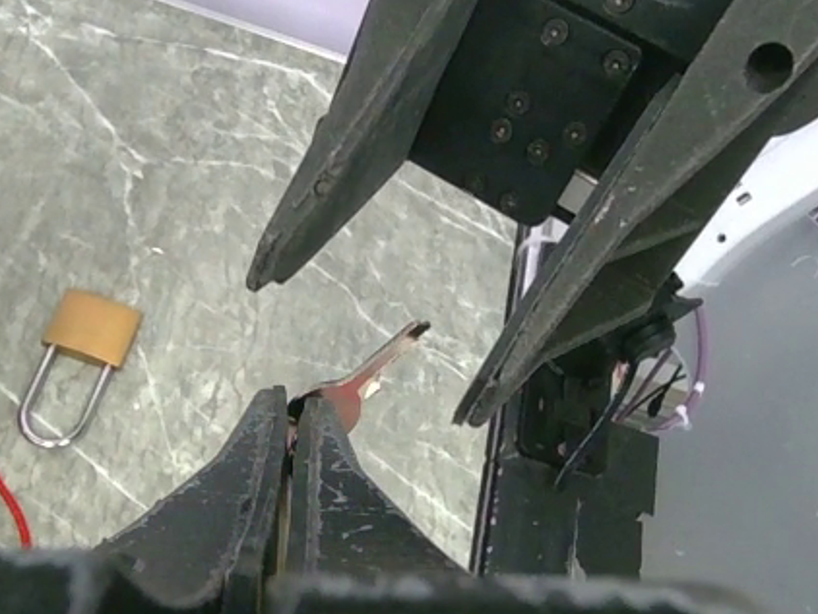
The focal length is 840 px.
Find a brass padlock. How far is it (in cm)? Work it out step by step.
Location: (90, 330)
Endpoints: (41, 447), (105, 297)
Apparent span = √((105 − 41)² + (447 − 297)²) = 163 px
True span ≈ 11.3 cm
Distance from the camera = focal length × true span / apparent span = 840 × 11.3 / 163 = 58.2 cm
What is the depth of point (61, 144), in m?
0.674
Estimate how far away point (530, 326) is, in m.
0.142
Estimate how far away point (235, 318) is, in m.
0.630
